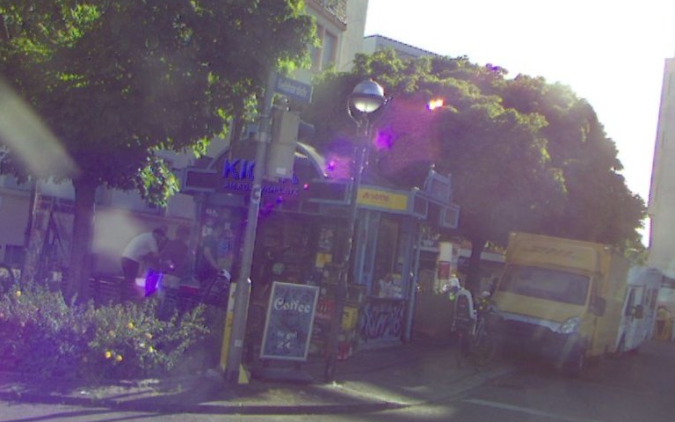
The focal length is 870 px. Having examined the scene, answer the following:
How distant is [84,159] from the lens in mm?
9295

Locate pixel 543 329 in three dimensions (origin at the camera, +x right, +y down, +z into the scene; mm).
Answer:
(3967, 2247, 17698)

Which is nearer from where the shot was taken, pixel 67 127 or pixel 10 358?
pixel 10 358

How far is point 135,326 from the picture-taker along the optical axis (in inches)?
365

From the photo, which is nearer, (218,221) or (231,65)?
(231,65)

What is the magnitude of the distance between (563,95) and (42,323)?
22561 millimetres

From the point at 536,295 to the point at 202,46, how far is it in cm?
1138

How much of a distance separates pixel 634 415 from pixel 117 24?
9.33 meters

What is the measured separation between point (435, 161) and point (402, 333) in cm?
399

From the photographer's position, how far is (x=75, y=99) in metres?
8.72

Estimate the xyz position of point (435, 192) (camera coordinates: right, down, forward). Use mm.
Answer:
(1705, -303, 16061)

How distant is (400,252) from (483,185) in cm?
289

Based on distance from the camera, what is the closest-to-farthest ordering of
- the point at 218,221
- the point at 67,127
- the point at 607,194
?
the point at 67,127
the point at 218,221
the point at 607,194

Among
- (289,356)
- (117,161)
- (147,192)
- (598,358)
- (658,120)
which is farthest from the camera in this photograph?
(658,120)

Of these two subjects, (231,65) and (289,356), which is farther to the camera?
(289,356)

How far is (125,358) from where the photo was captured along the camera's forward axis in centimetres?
879

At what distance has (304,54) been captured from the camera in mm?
10165

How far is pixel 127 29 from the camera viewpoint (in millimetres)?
8357

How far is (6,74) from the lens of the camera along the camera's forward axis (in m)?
9.31

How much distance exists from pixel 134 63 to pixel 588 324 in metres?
12.2

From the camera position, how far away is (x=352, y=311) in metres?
14.0

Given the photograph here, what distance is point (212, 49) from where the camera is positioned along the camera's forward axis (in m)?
9.12

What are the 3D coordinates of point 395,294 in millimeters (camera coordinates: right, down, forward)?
(1043, 1544, 16801)
